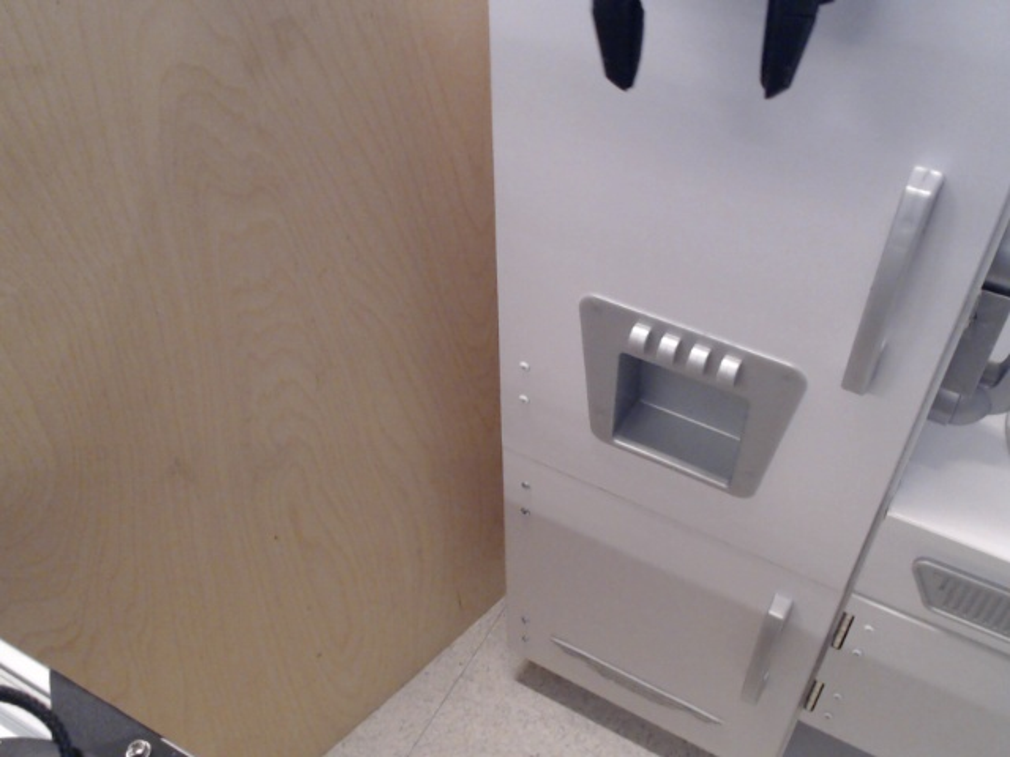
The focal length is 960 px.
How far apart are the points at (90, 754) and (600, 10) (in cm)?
29.1
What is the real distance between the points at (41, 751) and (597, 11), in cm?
29.7
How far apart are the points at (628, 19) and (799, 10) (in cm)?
5.9
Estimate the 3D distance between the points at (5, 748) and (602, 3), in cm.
30.3
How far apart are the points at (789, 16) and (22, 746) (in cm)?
33.1
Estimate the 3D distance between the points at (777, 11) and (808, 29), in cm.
1.4
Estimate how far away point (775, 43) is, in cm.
34.4
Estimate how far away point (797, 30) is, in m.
0.339
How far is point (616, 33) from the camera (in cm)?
35.5
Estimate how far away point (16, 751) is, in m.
0.258
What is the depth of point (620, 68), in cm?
36.6
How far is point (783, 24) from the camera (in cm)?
33.8
